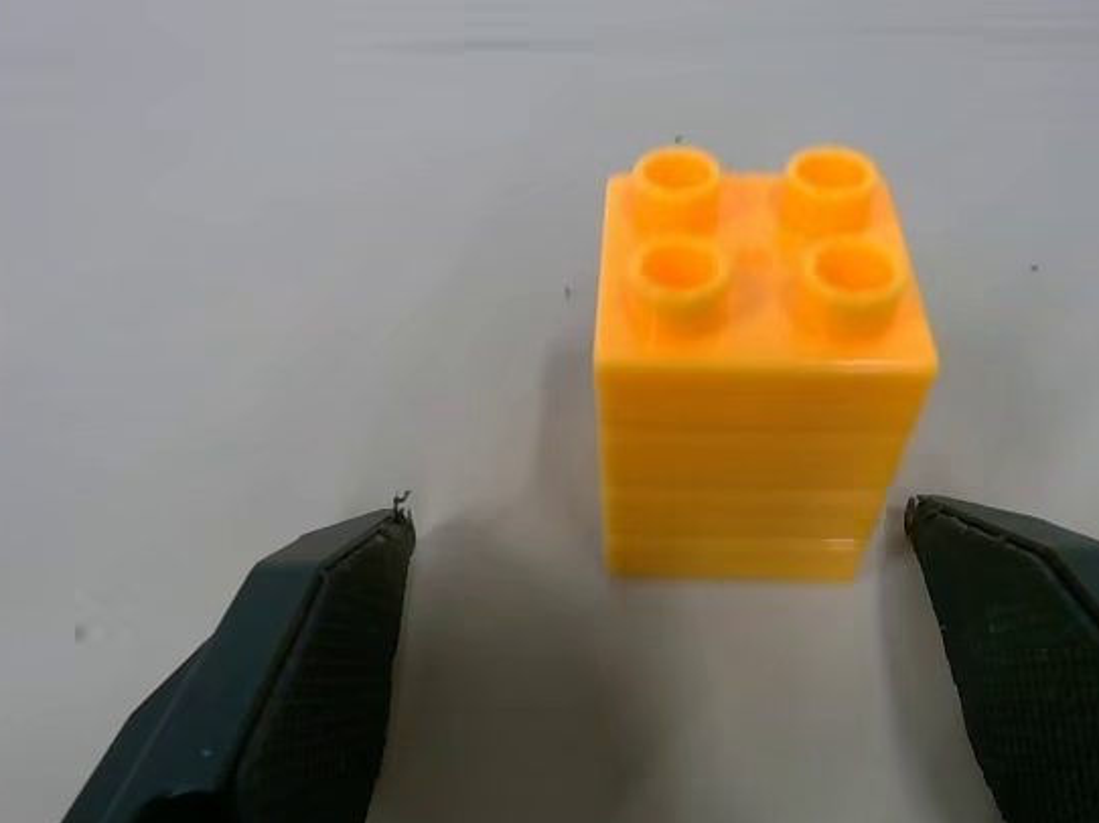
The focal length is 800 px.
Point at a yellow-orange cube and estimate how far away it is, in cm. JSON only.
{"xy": [767, 365], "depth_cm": 7.4}
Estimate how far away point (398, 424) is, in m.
0.115
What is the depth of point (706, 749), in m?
0.088
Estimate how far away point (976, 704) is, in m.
0.080
